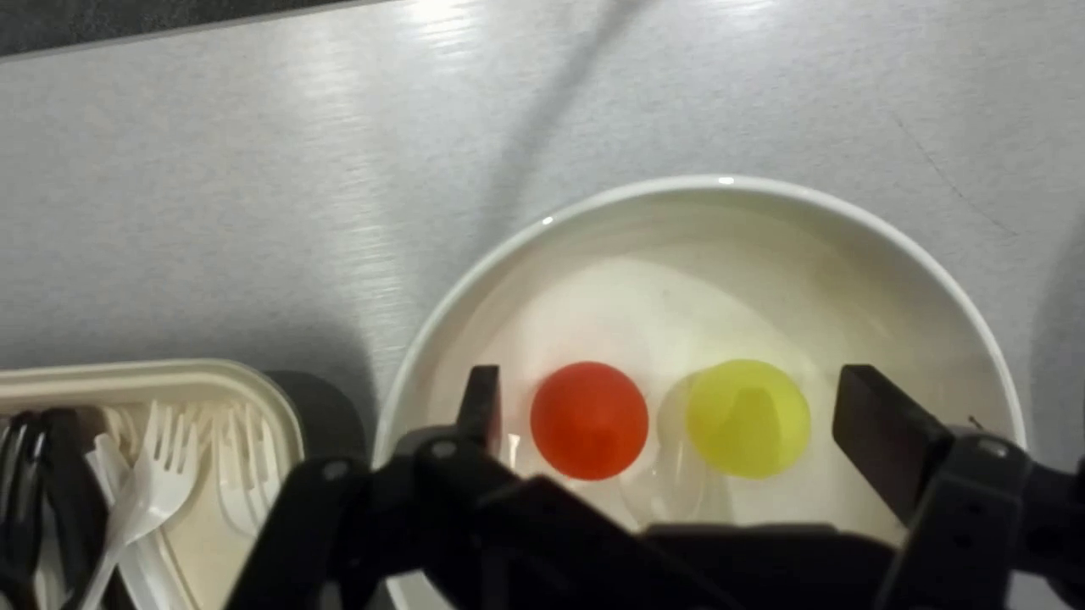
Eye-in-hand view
I need the width of the yellow ball near x=748, y=412.
Answer: approx. 3.9 centimeters
Can I get the width of the red ball near x=589, y=409?
Answer: approx. 3.9 centimeters
